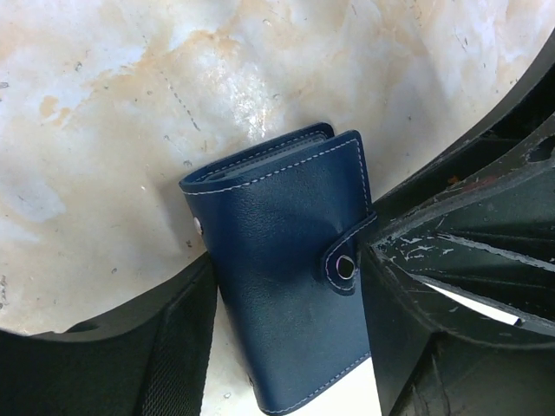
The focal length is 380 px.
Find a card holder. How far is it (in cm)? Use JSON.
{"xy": [291, 251], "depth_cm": 14.1}
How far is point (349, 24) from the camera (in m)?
0.164
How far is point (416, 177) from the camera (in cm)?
15.9
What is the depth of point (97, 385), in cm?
5.5
